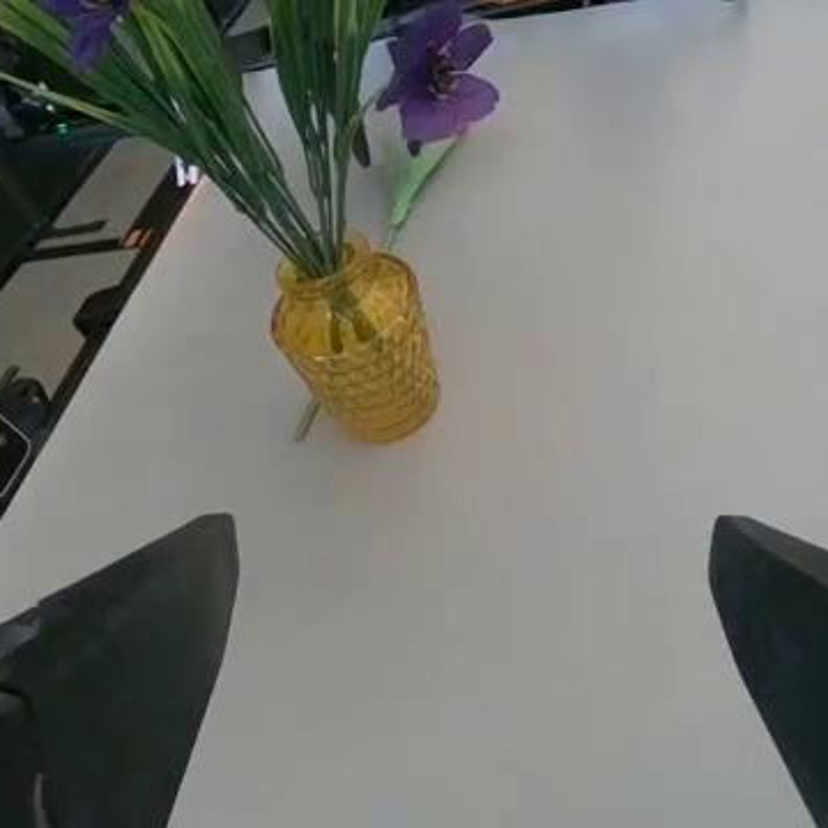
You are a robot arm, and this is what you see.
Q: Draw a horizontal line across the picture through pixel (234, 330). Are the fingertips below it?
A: yes
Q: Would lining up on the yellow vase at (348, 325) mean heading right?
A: no
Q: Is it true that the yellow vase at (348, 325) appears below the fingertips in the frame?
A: no
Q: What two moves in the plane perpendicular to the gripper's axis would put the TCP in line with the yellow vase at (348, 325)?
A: 1.5 in left and 0.9 in down
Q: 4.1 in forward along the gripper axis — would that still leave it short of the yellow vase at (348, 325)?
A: yes
